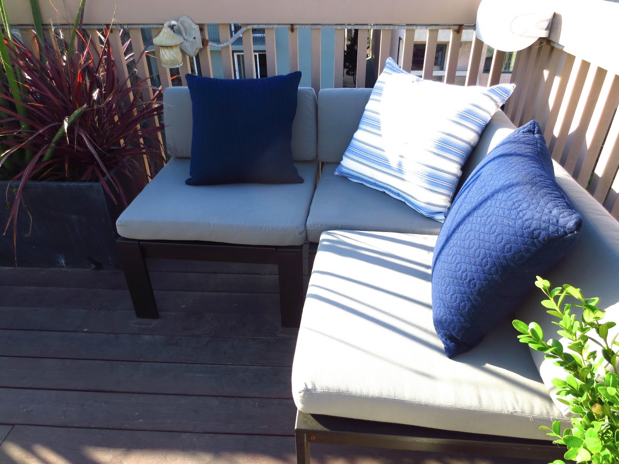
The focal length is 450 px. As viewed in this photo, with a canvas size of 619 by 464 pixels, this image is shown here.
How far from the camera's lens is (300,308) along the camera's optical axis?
1.82 m

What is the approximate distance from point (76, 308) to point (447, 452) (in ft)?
5.43

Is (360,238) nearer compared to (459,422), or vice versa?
(459,422)

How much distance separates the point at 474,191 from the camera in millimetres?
1223

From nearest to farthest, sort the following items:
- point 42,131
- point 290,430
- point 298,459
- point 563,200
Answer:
1. point 563,200
2. point 298,459
3. point 290,430
4. point 42,131

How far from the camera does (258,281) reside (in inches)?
85.5

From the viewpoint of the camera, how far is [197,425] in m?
1.51

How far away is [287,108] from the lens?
1895mm

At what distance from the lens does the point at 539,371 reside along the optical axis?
1061 mm

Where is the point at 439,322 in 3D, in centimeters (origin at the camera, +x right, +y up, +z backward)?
(33, -23, -113)

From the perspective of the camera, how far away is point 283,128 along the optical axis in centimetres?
190

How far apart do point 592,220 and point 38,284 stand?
2289 mm

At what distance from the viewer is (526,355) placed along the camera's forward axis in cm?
113

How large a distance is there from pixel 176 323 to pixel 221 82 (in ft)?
3.43

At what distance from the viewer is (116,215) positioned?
2.14m

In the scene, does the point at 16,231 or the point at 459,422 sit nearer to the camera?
the point at 459,422

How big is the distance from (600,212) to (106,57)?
204 cm

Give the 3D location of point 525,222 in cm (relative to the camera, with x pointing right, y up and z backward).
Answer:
(46, 2, -95)

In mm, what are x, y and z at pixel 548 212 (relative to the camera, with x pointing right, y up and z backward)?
(496, 40, -925)

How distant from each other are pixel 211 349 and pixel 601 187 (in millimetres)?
1509

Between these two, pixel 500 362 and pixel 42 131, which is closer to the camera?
pixel 500 362

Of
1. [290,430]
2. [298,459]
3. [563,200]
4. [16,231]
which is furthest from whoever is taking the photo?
[16,231]

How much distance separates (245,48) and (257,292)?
1250 millimetres
